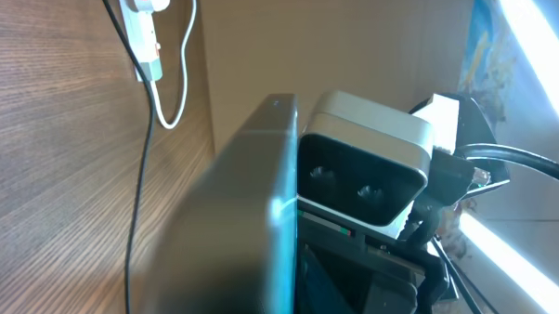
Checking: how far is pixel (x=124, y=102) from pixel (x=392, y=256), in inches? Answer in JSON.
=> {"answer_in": 15.9}
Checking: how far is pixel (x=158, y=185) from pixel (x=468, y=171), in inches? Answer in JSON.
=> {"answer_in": 20.4}
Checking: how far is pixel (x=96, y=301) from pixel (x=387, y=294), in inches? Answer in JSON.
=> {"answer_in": 14.1}
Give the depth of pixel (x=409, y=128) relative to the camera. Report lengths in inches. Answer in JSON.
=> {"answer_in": 3.8}
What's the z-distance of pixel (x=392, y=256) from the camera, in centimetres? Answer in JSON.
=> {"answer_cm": 14.1}
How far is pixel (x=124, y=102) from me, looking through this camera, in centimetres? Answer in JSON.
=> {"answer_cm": 41.8}
